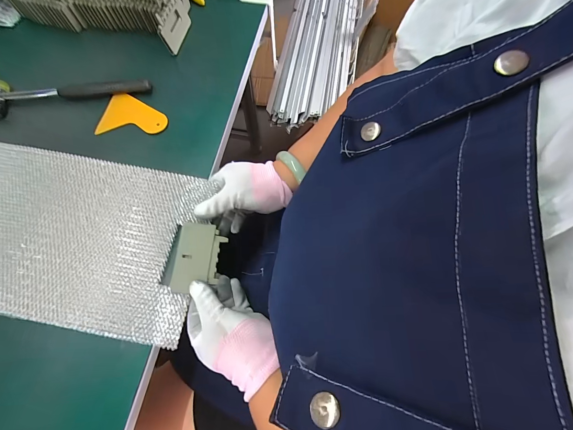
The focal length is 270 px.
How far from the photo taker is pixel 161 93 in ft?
1.419

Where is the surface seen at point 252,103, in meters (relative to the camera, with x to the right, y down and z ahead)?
(-0.152, -0.496, 1.210)

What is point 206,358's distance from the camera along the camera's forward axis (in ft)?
0.936

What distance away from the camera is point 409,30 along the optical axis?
22.5 centimetres

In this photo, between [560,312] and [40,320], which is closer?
[560,312]

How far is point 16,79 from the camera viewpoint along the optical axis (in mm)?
461

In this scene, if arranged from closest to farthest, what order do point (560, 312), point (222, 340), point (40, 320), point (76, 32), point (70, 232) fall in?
1. point (560, 312)
2. point (222, 340)
3. point (40, 320)
4. point (70, 232)
5. point (76, 32)

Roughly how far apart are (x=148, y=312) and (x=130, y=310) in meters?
0.021

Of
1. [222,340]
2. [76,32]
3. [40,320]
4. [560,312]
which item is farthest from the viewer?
[76,32]

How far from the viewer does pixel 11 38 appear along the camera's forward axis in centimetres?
47.8

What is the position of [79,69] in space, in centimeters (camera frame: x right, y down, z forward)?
(-34.7, -24.4, 45.8)

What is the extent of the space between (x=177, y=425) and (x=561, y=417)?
18.71 inches

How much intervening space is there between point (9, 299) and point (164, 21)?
1.427ft

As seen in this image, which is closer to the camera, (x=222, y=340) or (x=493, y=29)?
(x=493, y=29)

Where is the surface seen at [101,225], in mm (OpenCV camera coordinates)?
(-231, 13, 340)

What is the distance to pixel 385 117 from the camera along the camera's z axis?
7.61 inches

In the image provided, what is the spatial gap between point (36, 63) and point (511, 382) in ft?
2.306

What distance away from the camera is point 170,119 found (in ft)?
1.353

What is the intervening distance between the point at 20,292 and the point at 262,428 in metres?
0.311

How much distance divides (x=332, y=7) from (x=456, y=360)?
0.862 metres

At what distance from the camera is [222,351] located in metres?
0.271

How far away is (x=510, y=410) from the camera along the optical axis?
0.109 m
